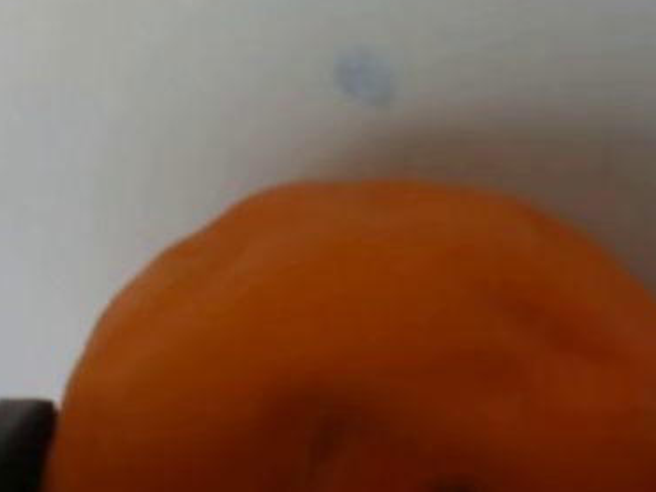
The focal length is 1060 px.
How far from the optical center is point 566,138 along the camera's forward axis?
0.132m

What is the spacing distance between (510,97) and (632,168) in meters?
0.018

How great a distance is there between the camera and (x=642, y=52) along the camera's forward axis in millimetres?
127

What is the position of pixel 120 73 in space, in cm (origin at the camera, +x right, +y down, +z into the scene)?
(-2.7, -2.3, 14.0)

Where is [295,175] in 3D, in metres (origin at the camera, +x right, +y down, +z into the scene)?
(-0.004, -0.009, 0.141)

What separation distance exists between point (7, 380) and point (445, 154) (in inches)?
2.88

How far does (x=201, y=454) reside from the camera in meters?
0.089

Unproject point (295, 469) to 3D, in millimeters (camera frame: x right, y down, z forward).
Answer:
(-3, 18, 89)

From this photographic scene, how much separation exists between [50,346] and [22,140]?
0.101ft

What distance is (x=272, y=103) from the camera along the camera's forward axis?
13.8 cm

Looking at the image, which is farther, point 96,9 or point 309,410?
point 96,9

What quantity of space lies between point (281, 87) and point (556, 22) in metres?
0.036

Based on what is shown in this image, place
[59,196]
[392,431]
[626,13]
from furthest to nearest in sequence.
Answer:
[59,196] → [626,13] → [392,431]

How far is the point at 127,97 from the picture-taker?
141 millimetres

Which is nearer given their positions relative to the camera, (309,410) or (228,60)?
(309,410)

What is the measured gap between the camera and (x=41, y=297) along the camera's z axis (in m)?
0.154

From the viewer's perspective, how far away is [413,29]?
13.1 centimetres

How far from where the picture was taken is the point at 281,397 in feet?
0.293

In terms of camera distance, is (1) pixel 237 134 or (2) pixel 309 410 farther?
(1) pixel 237 134

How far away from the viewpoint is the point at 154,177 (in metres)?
0.144

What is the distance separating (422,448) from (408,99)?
58 mm

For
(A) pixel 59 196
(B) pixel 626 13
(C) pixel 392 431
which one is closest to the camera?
(C) pixel 392 431

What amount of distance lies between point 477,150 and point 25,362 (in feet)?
0.239
